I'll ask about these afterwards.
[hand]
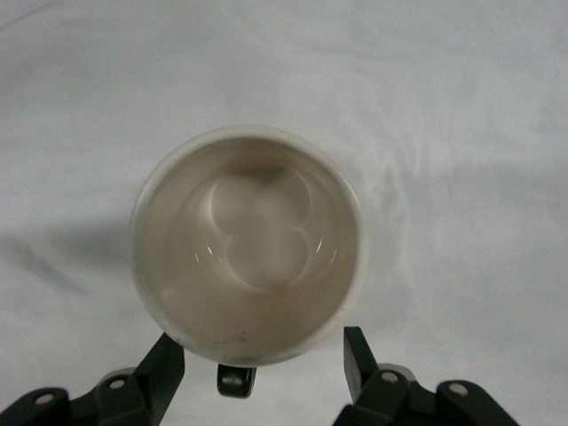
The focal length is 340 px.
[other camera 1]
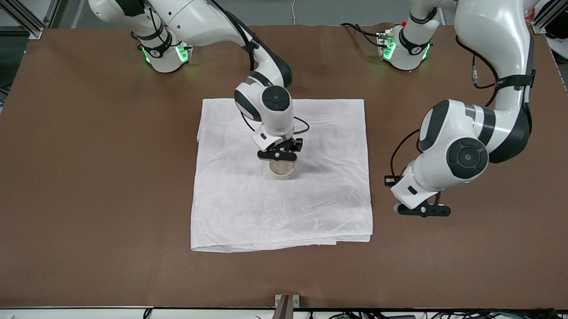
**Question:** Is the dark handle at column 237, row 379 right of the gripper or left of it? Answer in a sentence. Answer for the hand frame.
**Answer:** To reach the dark handle at column 237, row 379, the hand has to go left.

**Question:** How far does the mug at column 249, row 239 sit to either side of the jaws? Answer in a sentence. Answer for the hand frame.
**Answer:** The horizontal offset in the image from the tool tip to the mug at column 249, row 239 is 1.0 centimeters to the left.

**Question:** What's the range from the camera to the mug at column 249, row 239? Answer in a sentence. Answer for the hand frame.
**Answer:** The range from the camera to the mug at column 249, row 239 is 19.4 centimeters.

